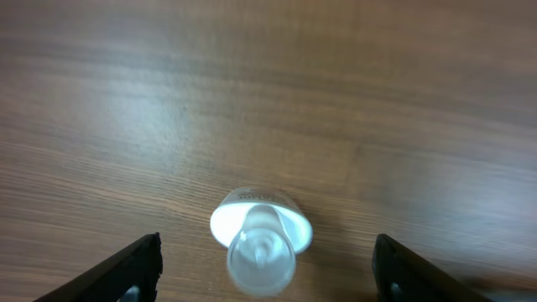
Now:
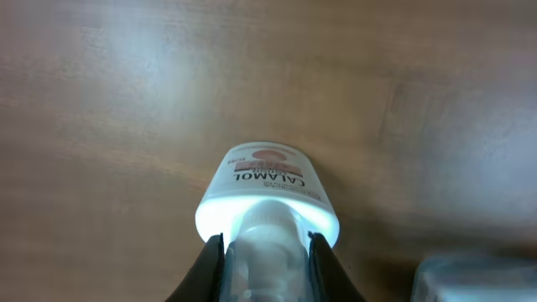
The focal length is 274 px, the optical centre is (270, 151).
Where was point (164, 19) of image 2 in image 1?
[183, 95]
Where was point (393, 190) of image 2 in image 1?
[359, 228]
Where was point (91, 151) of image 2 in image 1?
[113, 194]
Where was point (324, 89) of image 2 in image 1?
[302, 148]
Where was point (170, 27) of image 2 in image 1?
[187, 100]
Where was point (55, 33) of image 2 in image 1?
[98, 102]
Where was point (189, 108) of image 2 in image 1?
[197, 161]
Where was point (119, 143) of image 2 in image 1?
[138, 187]
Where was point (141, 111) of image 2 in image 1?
[159, 163]
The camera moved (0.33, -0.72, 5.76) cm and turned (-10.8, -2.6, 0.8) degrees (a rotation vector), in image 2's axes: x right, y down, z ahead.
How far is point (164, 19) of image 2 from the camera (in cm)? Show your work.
In image 1: (183, 95)
Lens distortion: small
With the camera's turn undone = (183, 95) rotated by (10.8, 2.6, -0.8) degrees = (191, 41)
Parallax in x = 191 - 164 = 27 px
Pixels from centre = 191 - 270 = -79 px
Depth = (focal length × move right - pixels from centre × move ahead) / parallax = (274 × 0.33 - (-79) × 5.76) / 27 = (90.42 - (-455.04)) / 27 = 545.46 / 27 = 20.2 cm
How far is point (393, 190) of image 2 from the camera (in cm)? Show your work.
In image 1: (359, 228)
Lens distortion: small
With the camera's turn undone = (359, 228) rotated by (10.8, 2.6, -0.8) degrees = (370, 174)
Parallax in x = 370 - 393 = -23 px
Pixels from centre = 370 - 270 = 100 px
Depth = (focal length × move right - pixels from centre × move ahead) / parallax = (274 × 0.33 - 100 × 5.76) / (-23) = (90.42 - 576) / (-23) = -485.58 / (-23) = 21.1 cm
